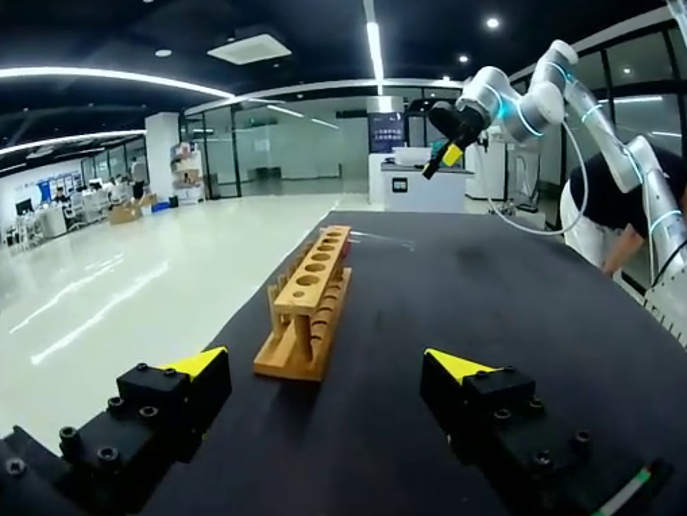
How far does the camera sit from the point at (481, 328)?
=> 12.5 inches
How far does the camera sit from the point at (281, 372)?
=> 10.2 inches
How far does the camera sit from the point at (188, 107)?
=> 206.3 inches
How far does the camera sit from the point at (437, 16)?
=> 90.6 inches
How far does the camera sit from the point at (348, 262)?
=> 22.1 inches
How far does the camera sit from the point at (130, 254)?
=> 126.0 inches
